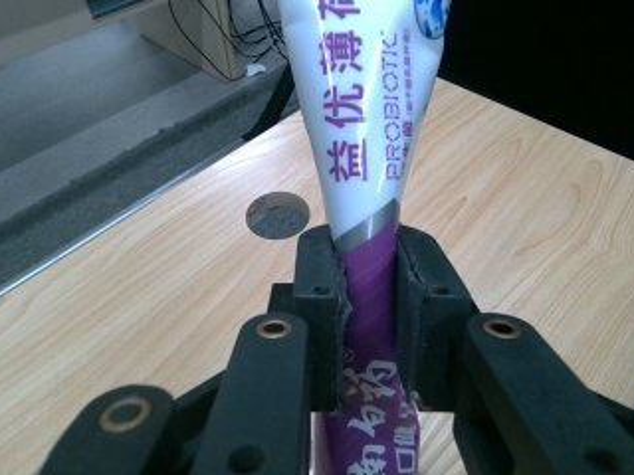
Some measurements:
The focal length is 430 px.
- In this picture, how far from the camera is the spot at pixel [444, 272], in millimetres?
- 85 mm
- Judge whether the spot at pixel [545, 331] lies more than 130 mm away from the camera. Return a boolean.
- true
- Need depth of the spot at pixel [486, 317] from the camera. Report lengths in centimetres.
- 7.4 cm
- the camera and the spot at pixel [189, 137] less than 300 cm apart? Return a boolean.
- true
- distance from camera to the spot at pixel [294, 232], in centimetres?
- 32.6 cm
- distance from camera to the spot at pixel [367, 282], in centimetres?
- 9.1 cm
